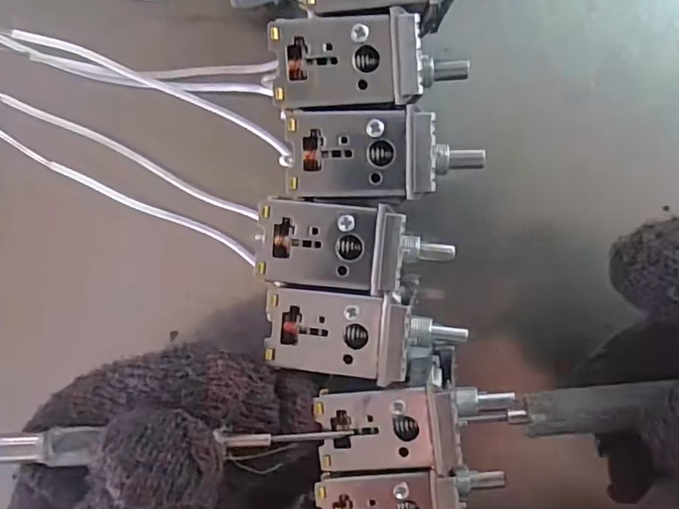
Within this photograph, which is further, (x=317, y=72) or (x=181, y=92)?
(x=181, y=92)

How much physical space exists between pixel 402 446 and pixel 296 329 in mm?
42

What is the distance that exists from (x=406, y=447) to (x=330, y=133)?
85 mm

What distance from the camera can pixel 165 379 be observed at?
0.454 feet

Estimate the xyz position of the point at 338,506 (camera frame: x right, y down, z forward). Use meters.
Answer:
(0.000, 0.069, 0.156)

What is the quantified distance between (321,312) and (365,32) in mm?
73

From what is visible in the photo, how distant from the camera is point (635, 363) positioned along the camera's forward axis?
14.4 cm

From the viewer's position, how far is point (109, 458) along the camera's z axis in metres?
0.13

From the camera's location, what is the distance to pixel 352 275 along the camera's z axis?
0.15 meters

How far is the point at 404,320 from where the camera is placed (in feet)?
0.48

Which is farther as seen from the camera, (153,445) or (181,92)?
(181,92)

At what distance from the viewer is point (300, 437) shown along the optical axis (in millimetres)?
153

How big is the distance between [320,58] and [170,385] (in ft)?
0.29

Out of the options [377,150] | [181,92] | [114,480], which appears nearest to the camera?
[114,480]

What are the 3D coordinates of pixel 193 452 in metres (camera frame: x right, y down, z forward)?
(-0.034, 0.046, 0.134)

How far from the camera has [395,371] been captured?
0.485ft

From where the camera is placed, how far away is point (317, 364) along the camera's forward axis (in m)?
0.15

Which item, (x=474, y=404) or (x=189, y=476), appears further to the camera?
(x=474, y=404)

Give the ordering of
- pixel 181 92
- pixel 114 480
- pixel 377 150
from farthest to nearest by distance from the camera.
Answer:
1. pixel 181 92
2. pixel 377 150
3. pixel 114 480

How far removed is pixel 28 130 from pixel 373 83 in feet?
0.42

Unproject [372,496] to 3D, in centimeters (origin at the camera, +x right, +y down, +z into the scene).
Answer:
(0.9, 6.6, 15.5)

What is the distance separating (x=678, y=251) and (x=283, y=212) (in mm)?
95

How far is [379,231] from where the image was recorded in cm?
14.9
